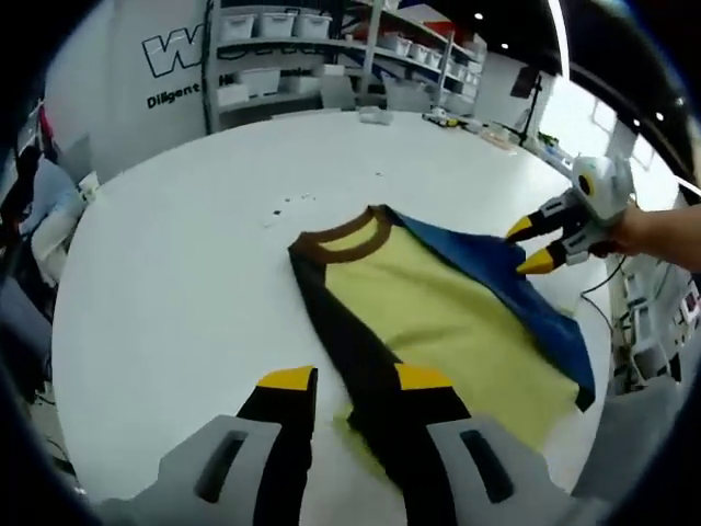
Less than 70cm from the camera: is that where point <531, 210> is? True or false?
True.
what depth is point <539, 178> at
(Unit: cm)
76.5cm.
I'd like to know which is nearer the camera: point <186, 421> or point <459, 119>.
Point <186, 421>.
